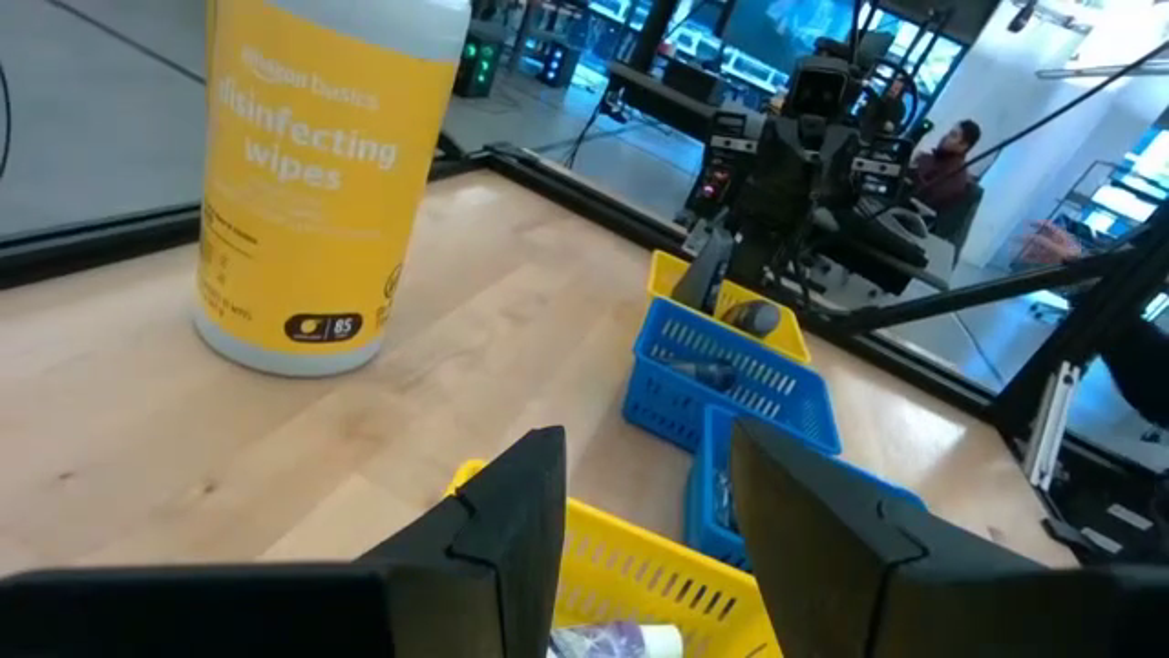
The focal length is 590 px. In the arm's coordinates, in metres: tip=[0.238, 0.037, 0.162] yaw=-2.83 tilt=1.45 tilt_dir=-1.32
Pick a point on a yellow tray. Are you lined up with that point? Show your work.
Yellow tray: pixel (634, 578)
Where the gripper would land if lowered straight down: below the picture
Error right in the picture ≈ 0.063 m
Error up in the picture ≈ 0.088 m
Picture right, in the arm's axes = (cos(yaw), sin(yaw)) = (cos(-2.83), sin(-2.83)) = (-0.952, -0.307)
Picture up, in the arm's axes = (-sin(yaw), cos(yaw)) = (0.307, -0.952)
Move = error right × picture right + error up × picture up = 0.063 × (-0.952, -0.307) + 0.088 × (0.307, -0.952) = (-0.033, -0.103) m
Target = tip + move = (0.238, 0.037) + (-0.033, -0.103) = (0.205, -0.066) m
Distance to move = √((-0.033)² + (-0.103)²) = 0.108 m
Lined up (within 0.02 m)? 0.108 ≥ 0.02, so no
